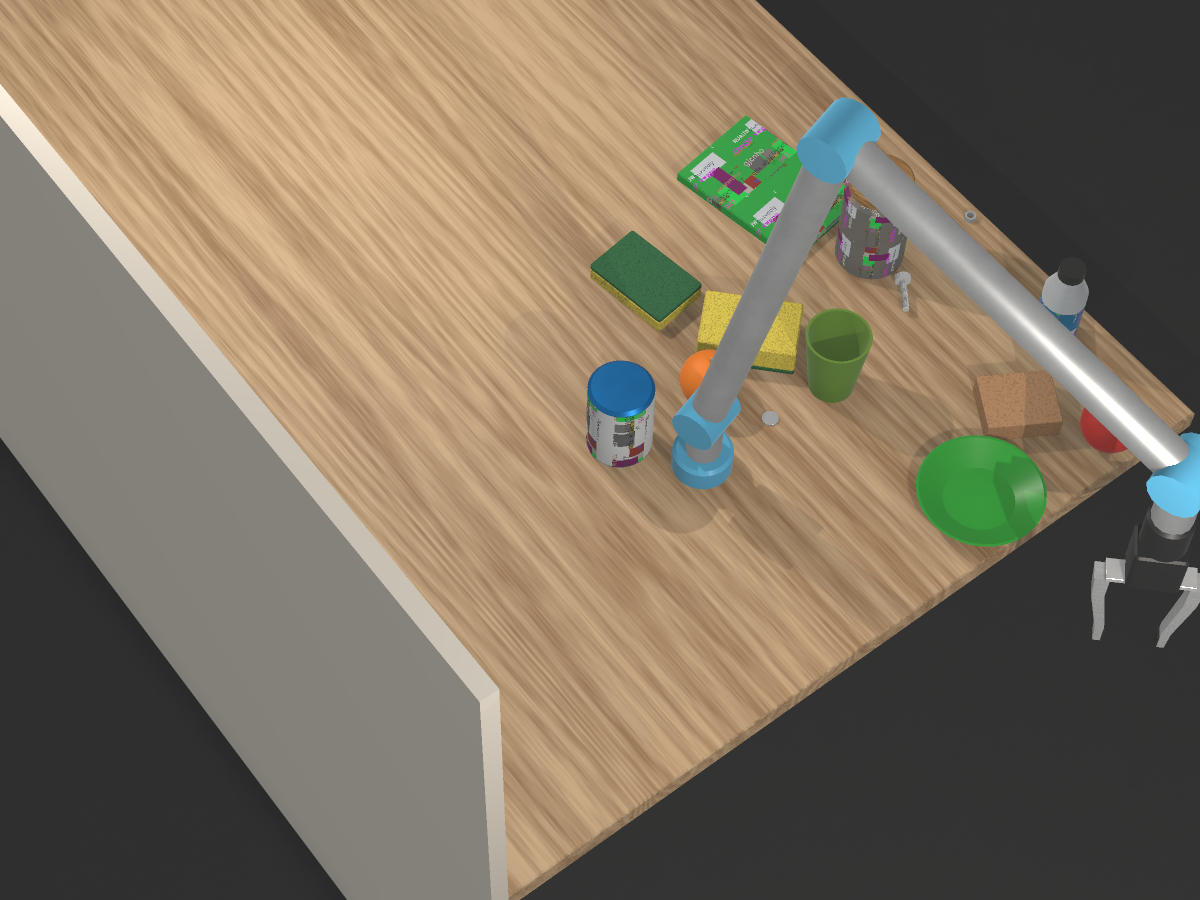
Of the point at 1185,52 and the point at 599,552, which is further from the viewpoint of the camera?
the point at 1185,52

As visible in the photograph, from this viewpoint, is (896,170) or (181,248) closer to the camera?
(896,170)

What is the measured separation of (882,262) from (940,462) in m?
0.265

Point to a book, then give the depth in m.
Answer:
[750, 178], 2.905 m

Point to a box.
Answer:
(1018, 405)

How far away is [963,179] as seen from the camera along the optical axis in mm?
3708

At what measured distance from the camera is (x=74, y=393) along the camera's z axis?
277.9 centimetres

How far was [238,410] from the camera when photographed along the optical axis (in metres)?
2.163

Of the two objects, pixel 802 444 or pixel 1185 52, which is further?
pixel 1185 52

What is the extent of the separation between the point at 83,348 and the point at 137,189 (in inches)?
14.27

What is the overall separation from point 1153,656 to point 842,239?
83.9cm

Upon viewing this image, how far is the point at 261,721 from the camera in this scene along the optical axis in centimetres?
290.1

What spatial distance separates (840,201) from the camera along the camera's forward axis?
288.8 cm

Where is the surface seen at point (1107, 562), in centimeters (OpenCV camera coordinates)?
(48.4, 10.7, 231.5)

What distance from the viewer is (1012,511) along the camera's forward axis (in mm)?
2670

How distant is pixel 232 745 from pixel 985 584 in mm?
1041

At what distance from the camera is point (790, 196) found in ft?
7.256

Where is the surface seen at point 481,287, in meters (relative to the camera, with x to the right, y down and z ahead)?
(-0.138, -0.189, 2.828)

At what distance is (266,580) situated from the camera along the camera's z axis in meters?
2.449
